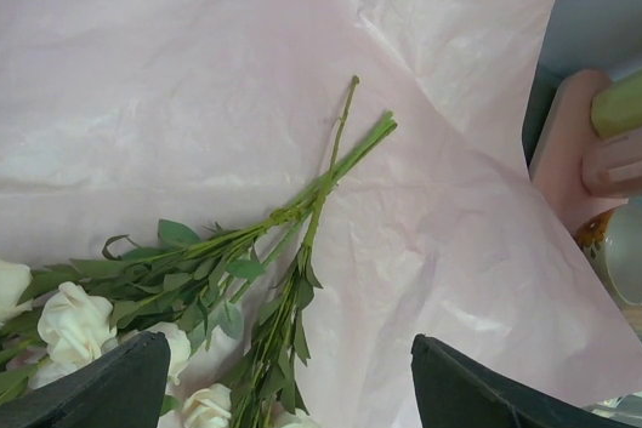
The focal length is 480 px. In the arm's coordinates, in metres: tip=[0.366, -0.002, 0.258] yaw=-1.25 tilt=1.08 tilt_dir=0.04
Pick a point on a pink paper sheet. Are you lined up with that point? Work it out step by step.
Pink paper sheet: pixel (126, 108)
Where the gripper would land if lowered straight down: (142, 346)
Gap right in the image ≈ -0.021 m
Gap up in the image ≈ 0.181 m
Image right, in the arm's axes = (cos(yaw), sin(yaw)) = (cos(-1.25), sin(-1.25)) = (0.315, -0.949)
Image up, in the arm's axes = (-sin(yaw), cos(yaw)) = (0.949, 0.315)
Move = gap right * image right + gap up * image up = -0.021 * (0.315, -0.949) + 0.181 * (0.949, 0.315) = (0.165, 0.077) m
Target = tip + move = (0.366, -0.002) + (0.165, 0.077) = (0.531, 0.075) m
Distance to move = sqrt(0.165^2 + 0.077^2) = 0.182 m
Lined up (within 0.02 m)? 0.182 >= 0.02, so no
